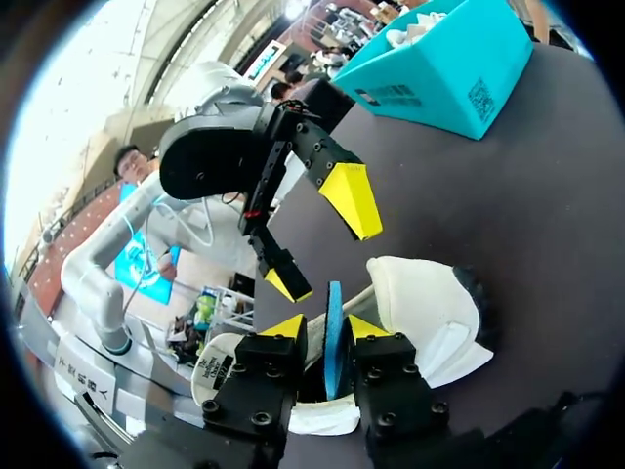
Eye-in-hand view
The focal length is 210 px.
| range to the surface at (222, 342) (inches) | 5.3 |
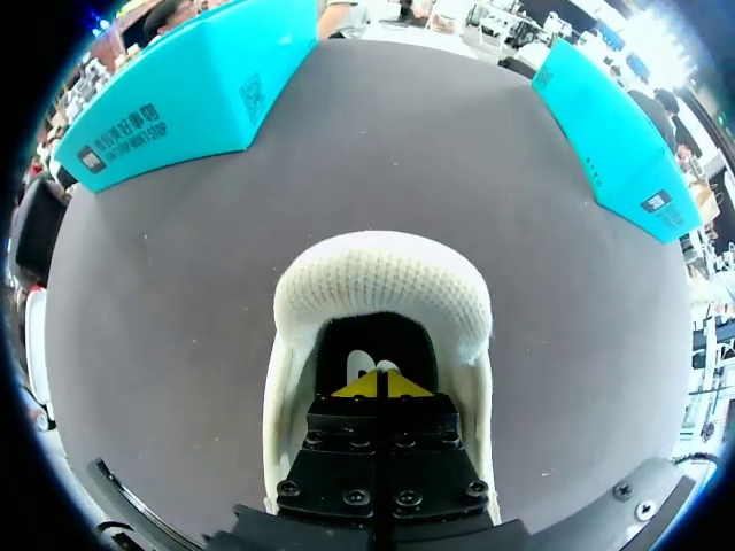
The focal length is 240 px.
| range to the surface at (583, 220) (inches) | 7.8 |
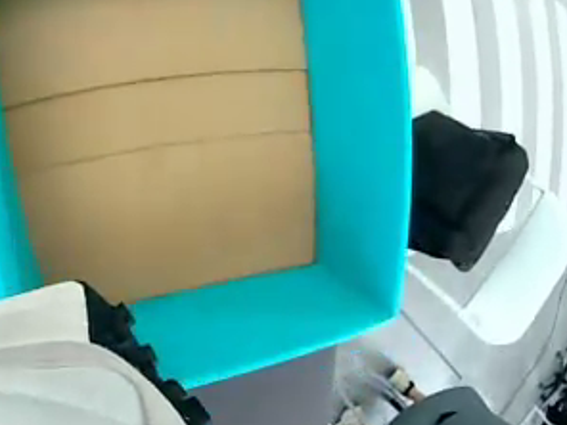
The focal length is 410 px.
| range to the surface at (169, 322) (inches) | 13.1 |
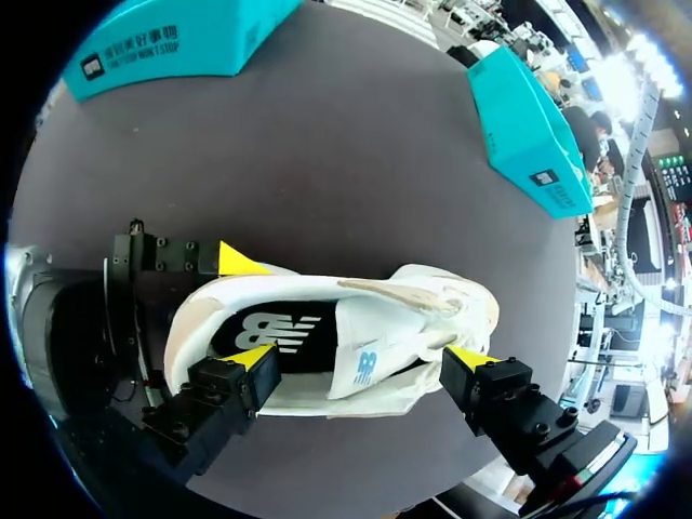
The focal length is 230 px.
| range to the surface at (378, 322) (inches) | 4.9 |
